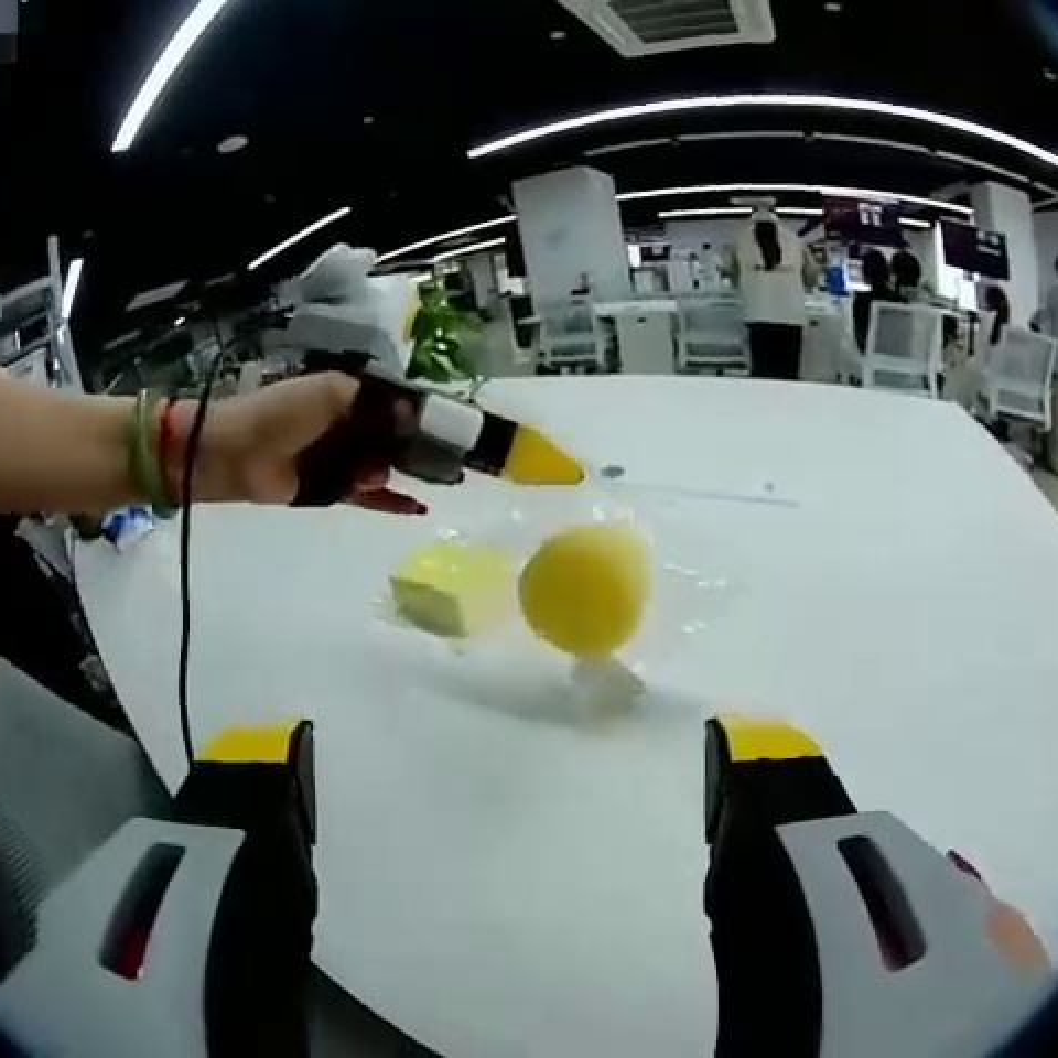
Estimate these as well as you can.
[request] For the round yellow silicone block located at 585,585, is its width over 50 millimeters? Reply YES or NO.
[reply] YES.
